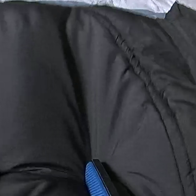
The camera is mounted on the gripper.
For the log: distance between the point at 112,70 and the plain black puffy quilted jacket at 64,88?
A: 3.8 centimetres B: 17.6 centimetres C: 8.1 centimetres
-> A
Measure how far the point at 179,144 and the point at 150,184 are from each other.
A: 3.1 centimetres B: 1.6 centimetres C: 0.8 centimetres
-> A
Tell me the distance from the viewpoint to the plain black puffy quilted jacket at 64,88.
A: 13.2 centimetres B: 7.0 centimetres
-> A
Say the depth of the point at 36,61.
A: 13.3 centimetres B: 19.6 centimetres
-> A
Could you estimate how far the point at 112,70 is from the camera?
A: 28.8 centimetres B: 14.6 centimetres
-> B
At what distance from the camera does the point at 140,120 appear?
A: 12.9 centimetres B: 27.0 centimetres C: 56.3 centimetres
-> A
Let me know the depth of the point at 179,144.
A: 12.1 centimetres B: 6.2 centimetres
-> A
